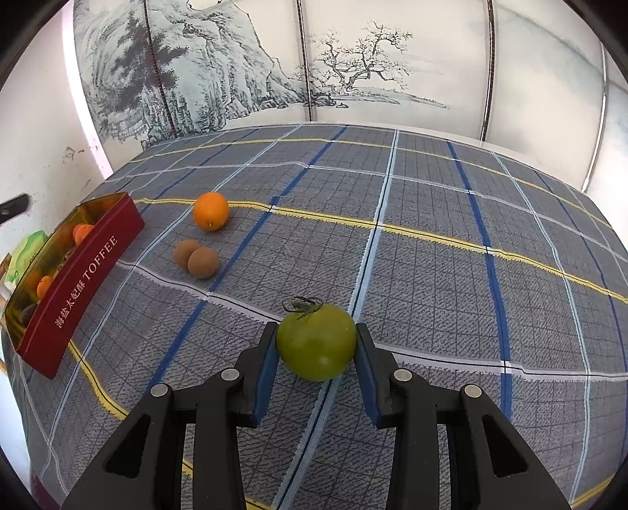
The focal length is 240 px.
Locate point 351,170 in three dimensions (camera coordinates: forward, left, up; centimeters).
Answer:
(28.7, -4.6, 12.1)

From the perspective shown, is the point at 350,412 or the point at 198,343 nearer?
the point at 350,412

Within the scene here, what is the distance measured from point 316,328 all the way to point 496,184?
0.335m

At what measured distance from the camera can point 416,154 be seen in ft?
1.053

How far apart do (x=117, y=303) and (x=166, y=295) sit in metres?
0.063

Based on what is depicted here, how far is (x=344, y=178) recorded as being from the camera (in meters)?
0.269

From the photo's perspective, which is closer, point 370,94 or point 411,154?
point 411,154

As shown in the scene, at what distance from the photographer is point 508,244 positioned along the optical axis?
0.177m

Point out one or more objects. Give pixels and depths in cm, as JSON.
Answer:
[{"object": "round green tomato", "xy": [316, 340], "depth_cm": 9.9}]

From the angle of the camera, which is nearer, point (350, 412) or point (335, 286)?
point (350, 412)

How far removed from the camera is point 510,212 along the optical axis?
213 millimetres

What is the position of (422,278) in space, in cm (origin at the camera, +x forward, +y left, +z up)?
(16.2, -7.7, -0.9)

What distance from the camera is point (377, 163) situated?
29.7 cm

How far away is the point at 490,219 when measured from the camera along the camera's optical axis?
0.203 m

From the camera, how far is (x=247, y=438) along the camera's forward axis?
0.100 m

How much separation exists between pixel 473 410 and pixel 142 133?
1096 mm

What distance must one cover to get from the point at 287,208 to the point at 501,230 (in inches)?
8.80

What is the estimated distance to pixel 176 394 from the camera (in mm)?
68
